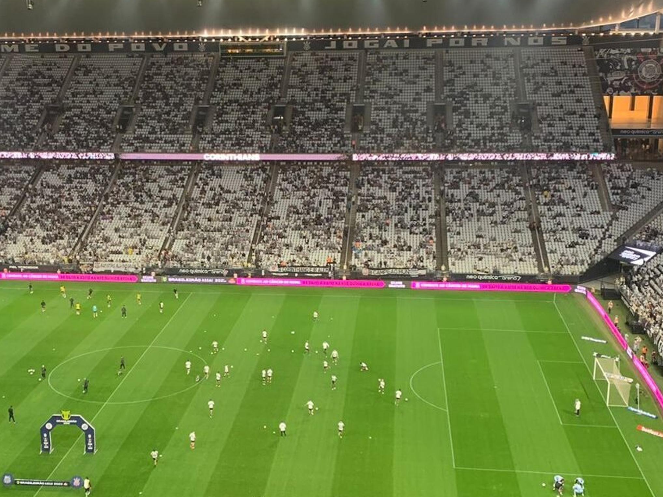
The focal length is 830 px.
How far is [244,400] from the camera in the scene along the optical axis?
38.7 metres

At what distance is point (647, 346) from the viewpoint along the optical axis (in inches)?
1814

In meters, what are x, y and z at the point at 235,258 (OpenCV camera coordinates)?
(-7.37, 0.78, 63.34)

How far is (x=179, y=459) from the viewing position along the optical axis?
3282cm

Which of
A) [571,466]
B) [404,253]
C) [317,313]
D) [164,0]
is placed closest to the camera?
[571,466]

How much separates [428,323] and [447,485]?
20.1 meters

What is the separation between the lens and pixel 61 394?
39.0 meters

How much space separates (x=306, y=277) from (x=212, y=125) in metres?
22.6

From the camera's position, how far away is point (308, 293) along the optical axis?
58.0 meters

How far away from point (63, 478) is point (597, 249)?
43.7m

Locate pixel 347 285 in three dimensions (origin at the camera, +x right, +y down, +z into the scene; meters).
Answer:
(1.10, 2.72, 60.09)

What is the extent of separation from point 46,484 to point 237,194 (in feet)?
140

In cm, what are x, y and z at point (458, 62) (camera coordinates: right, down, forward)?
(1200, -1762, 8136)

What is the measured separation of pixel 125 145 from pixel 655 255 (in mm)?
45661

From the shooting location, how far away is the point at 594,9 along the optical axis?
76.9 meters

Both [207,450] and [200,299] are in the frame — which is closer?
[207,450]

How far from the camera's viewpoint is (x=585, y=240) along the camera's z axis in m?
63.4

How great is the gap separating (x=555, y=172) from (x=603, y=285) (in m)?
16.5

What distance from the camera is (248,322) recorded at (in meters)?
50.6

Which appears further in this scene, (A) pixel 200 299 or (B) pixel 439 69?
(B) pixel 439 69

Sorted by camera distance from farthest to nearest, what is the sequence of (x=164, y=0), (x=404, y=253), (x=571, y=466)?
1. (x=164, y=0)
2. (x=404, y=253)
3. (x=571, y=466)

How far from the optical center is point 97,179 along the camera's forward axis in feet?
242

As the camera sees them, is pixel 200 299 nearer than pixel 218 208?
Yes
